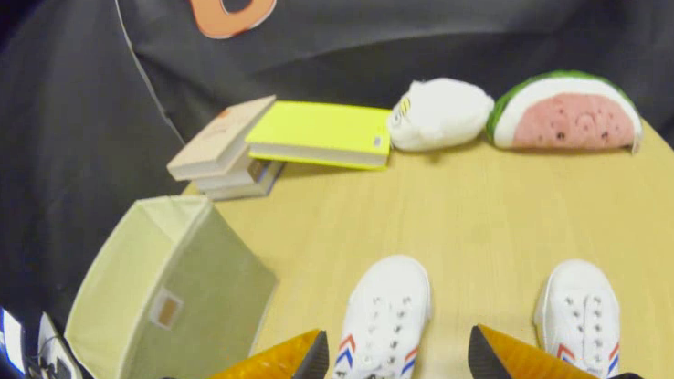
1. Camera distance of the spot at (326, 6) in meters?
0.587
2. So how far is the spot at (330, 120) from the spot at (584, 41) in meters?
0.651
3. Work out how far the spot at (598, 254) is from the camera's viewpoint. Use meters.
0.236
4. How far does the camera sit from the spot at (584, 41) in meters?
0.424
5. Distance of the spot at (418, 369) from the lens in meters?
0.224
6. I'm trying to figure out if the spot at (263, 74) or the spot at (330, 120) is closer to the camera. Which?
spot at (330, 120)
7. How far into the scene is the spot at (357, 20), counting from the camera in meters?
0.597
